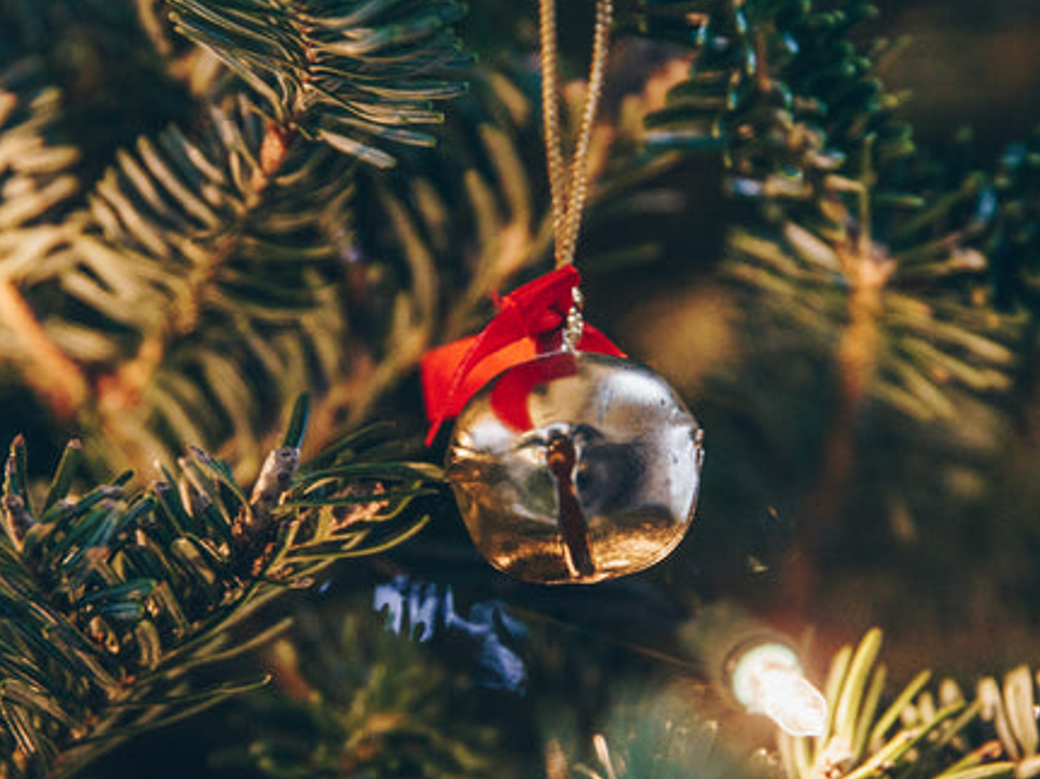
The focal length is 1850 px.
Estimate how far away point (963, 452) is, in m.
0.322
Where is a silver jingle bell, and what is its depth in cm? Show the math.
Pixel: (575, 469)
Endpoints: (450, 478), (700, 457)
Apparent span = √((700 - 450)² + (478 - 457)²) = 251 px
Real span ≈ 3.2 cm
Distance = focal length × real span / apparent span = 1850 × 3.2 / 251 = 23.6 cm
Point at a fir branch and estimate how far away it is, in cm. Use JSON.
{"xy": [97, 623], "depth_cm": 21.8}
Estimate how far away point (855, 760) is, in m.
0.237
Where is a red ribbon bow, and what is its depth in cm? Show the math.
Pixel: (505, 343)
Endpoints: (428, 396), (575, 295)
Apparent span = √((575 - 428)² + (396 - 295)²) = 178 px
Real span ≈ 2.3 cm
Distance = focal length × real span / apparent span = 1850 × 2.3 / 178 = 23.9 cm
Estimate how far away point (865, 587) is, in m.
0.317
